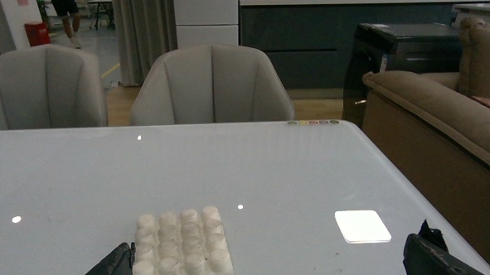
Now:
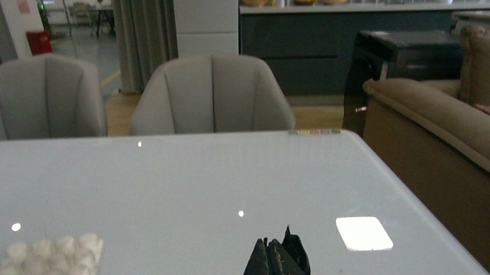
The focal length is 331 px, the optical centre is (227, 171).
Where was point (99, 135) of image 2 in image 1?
[99, 125]
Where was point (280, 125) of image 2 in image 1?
[279, 116]
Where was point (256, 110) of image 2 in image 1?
[256, 101]
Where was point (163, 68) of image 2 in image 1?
[163, 58]
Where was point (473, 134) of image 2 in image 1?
[471, 126]
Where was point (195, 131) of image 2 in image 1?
[195, 122]
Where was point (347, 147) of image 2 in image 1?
[346, 137]
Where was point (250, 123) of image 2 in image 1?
[250, 114]
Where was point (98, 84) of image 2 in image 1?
[98, 74]
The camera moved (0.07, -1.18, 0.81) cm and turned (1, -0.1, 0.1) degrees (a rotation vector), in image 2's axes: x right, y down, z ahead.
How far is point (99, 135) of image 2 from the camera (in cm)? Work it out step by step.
Match in image 1: (99, 125)
Lens distortion: small
Without the rotation = (99, 125) rotated by (-1, 0.1, -0.1) degrees = (100, 131)
Shift in y = 131 − 135 = -4 px, too small to triangulate
Estimated depth ≈ 97.6 cm
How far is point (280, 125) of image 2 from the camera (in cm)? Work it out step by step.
Match in image 1: (279, 116)
Lens distortion: small
Without the rotation = (279, 116) rotated by (-1, 0.1, -0.1) degrees = (279, 122)
Shift in y = 122 − 125 = -3 px, too small to triangulate
Estimated depth ≈ 95.0 cm
